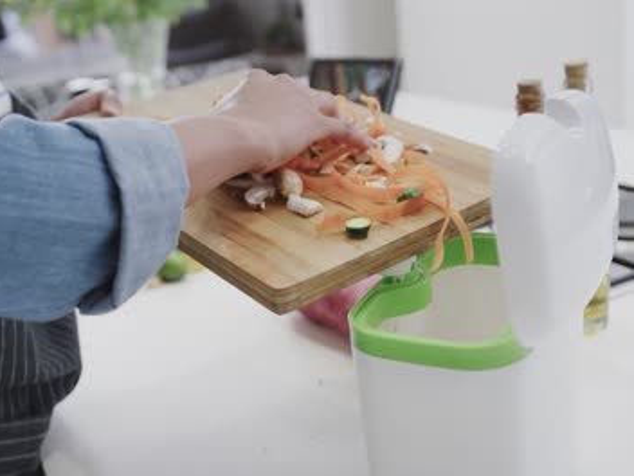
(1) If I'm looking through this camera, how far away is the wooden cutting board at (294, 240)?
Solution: Approximately 51.0 in.
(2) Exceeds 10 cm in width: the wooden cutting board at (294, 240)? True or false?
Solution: True.
